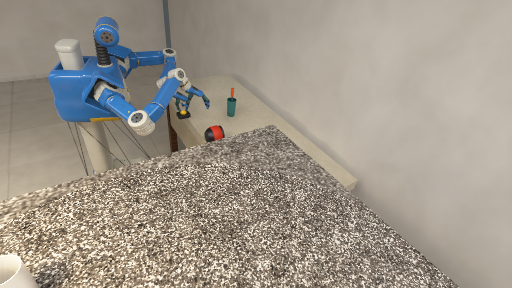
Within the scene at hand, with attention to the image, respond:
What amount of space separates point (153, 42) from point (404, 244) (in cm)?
436.3

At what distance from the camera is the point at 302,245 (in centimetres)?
83.8

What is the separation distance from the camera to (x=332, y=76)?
1.601 metres

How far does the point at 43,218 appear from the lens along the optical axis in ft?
2.646

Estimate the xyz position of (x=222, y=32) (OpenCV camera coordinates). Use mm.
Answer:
(-324, -1078, 2558)

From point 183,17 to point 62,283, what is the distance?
3.233m

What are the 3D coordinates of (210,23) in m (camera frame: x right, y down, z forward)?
(-0.467, -1.236, 2.713)

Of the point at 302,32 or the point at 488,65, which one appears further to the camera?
the point at 302,32

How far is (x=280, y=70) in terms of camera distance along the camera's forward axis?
6.525 ft

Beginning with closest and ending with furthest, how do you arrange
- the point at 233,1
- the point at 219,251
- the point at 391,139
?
the point at 219,251, the point at 391,139, the point at 233,1

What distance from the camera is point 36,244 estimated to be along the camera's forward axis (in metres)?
0.742

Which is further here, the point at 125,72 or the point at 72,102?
the point at 125,72

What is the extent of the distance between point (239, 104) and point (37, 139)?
2.148m

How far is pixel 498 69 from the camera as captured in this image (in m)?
0.967

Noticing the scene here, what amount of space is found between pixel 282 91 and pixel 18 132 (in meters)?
2.732

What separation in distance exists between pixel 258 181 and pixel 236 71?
172.5cm

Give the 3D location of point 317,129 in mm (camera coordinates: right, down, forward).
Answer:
(425, -100, 1826)

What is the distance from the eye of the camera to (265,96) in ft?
7.349

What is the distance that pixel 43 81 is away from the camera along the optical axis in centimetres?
356.0

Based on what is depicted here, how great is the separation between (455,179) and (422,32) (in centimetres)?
66.4

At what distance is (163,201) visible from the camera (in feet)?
2.981

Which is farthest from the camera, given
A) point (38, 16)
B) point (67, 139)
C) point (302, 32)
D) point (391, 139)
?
point (38, 16)

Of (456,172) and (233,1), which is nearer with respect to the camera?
(456,172)
